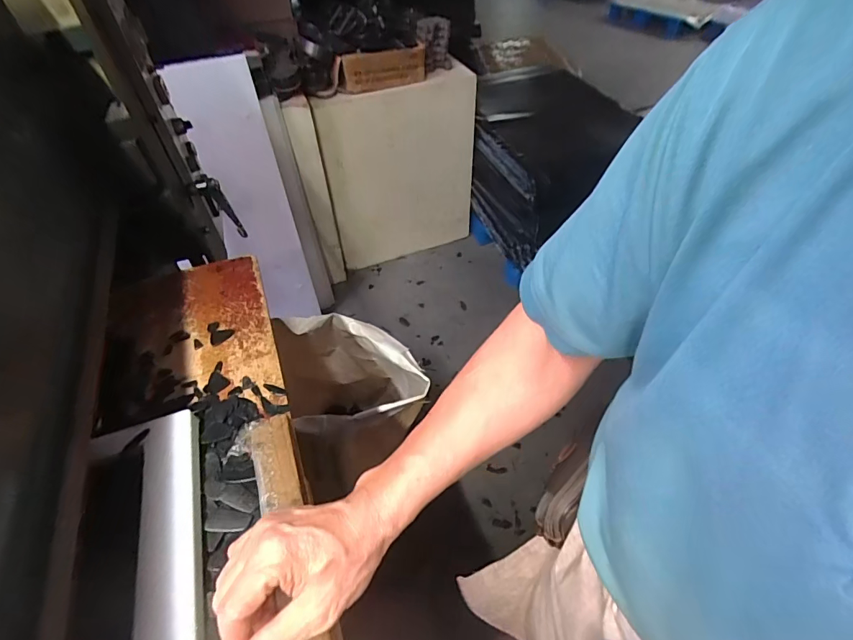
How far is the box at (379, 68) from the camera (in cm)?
149.6
